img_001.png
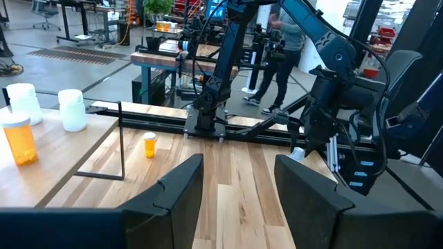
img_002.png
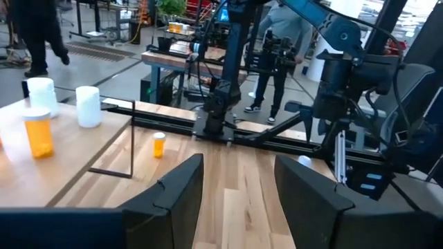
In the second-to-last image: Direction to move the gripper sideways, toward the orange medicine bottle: left.
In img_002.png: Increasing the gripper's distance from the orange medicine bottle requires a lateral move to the right.
